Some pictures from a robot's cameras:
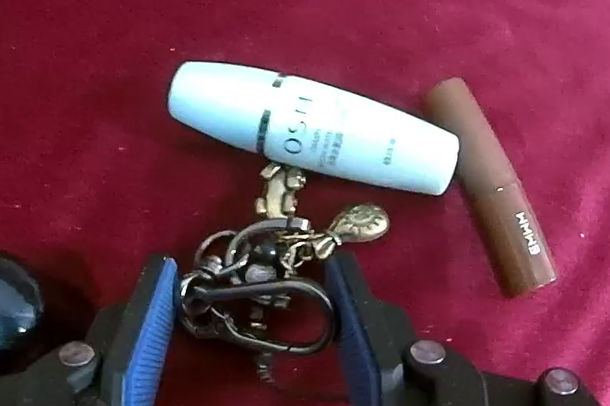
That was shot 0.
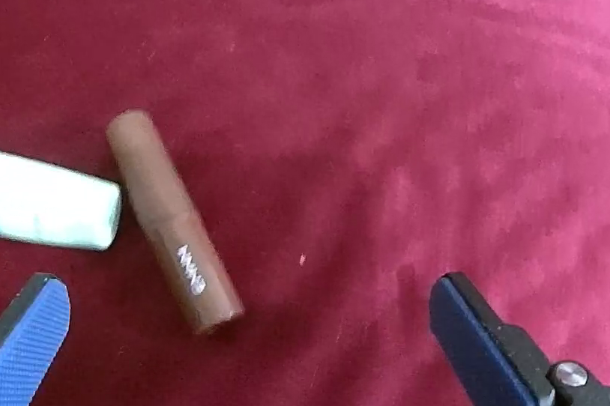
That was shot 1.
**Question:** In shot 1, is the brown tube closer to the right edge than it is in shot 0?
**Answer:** no

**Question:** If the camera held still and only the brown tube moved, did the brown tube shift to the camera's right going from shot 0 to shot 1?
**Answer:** no

